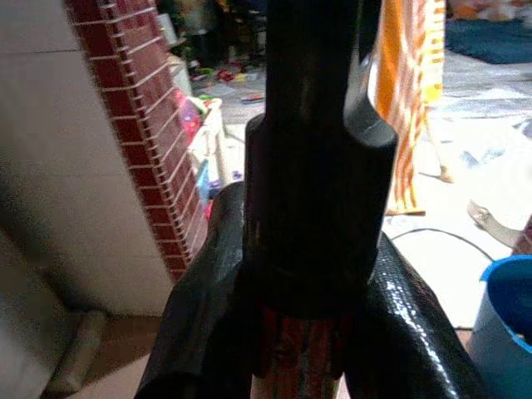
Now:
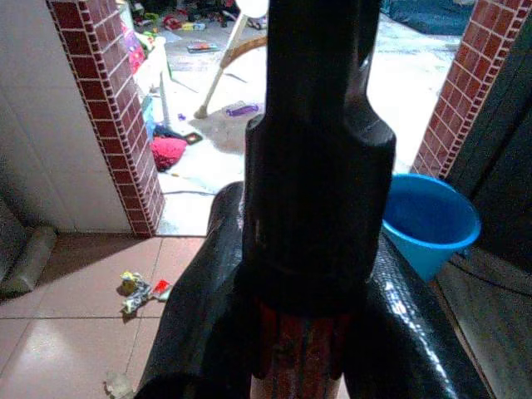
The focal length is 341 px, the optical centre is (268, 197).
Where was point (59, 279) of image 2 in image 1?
[108, 376]
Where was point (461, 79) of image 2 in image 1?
out of view
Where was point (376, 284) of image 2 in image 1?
on the gripper
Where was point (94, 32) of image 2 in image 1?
[147, 116]
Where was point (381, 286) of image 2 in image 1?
on the gripper
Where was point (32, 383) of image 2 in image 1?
out of view
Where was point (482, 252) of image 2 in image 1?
out of view
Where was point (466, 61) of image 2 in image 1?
out of view
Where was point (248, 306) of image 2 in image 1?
on the gripper
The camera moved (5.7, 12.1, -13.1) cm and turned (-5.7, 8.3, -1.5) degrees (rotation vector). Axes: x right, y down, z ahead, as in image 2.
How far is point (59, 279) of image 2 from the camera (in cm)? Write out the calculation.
In image 1: (108, 376)
Lens distortion: small
With the camera's turn undone = (108, 376) rotated by (5.7, -8.3, 1.5) degrees = (48, 342)
Shift in y = 342 - 279 = 63 px
Pixels from centre = 342 - 197 = 145 px
Depth = (focal length · move down - pixels from centre · move ahead) / shift = (341 · 12.1 - 145 · (-13.1)) / 63 = (4126.1 - (-1899.5)) / 63 = 6025.6 / 63 = 95.6 cm
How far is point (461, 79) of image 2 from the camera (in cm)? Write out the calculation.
In image 1: out of view, so can't triangulate
Depth by eye ≈ 84.6 cm
